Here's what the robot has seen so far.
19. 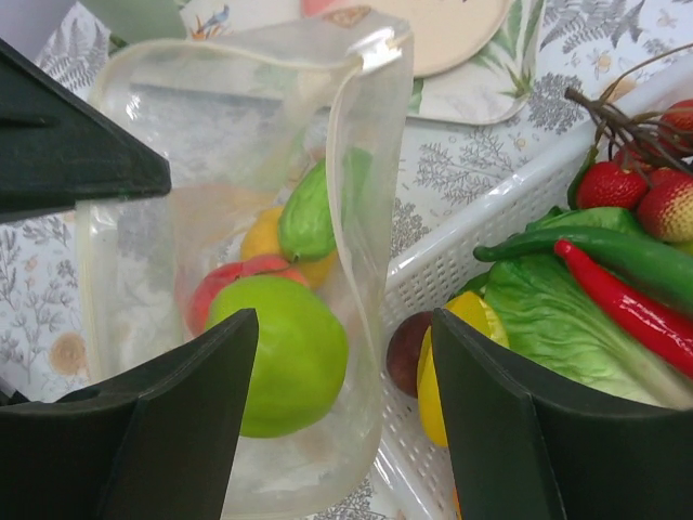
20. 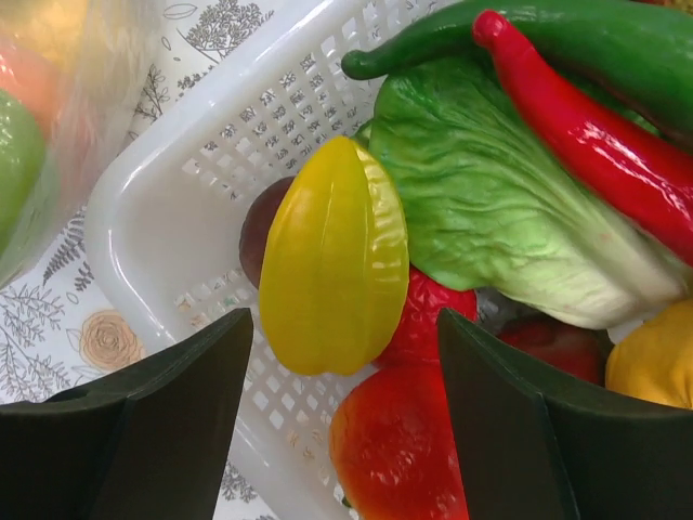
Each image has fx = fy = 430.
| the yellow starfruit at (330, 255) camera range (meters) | 0.16 |
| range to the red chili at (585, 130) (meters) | 0.13 |
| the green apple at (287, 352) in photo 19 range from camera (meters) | 0.19 |
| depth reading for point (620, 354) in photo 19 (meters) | 0.25 |
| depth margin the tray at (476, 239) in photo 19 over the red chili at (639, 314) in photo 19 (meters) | 0.05 |
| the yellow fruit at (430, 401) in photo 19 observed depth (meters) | 0.26 |
